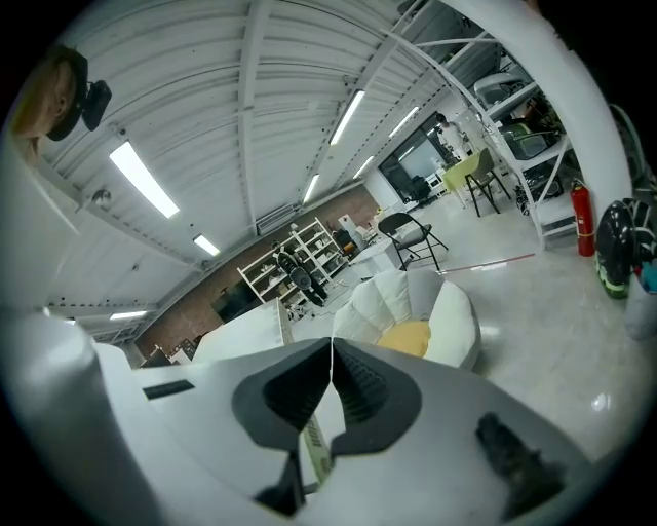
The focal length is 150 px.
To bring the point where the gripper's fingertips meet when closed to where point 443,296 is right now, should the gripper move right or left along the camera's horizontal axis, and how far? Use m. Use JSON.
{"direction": "right", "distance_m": 0.664}

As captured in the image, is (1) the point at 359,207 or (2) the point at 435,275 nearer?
(2) the point at 435,275

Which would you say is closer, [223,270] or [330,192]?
[223,270]

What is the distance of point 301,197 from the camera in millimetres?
5246

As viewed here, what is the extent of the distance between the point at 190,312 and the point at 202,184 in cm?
426.1

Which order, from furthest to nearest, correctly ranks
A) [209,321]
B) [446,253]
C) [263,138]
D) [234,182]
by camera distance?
[209,321] → [234,182] → [263,138] → [446,253]

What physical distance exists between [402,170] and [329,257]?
14.485ft

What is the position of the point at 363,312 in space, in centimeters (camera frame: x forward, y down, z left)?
(110.0, 37.3, -24.0)

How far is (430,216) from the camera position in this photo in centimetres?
366.7

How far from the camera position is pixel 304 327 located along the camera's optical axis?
2.961 meters

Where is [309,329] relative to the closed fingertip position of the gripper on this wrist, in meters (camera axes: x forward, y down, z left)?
(2.610, 1.182, 0.393)

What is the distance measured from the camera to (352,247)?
5.133m

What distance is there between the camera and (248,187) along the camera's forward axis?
2664 mm

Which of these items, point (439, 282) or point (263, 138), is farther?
point (263, 138)

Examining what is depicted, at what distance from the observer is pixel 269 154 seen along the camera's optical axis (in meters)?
2.535

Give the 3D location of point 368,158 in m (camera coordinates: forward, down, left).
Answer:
(4.989, -3.783, -1.342)

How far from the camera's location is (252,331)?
203 millimetres

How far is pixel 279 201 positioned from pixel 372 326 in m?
4.787

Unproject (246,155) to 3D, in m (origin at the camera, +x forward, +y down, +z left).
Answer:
(1.927, -1.628, 1.287)

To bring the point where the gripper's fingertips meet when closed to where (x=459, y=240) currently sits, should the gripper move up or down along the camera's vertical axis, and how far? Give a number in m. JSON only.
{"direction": "up", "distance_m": 0.342}

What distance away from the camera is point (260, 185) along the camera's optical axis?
324.3 cm

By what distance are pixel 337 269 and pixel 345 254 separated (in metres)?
0.615

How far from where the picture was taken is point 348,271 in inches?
179.80

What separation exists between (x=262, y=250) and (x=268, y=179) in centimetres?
248.7

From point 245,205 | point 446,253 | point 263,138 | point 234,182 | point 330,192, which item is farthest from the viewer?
point 330,192

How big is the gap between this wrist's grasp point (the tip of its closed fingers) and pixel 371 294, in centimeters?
108.8

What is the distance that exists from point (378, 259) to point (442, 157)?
202.34 inches
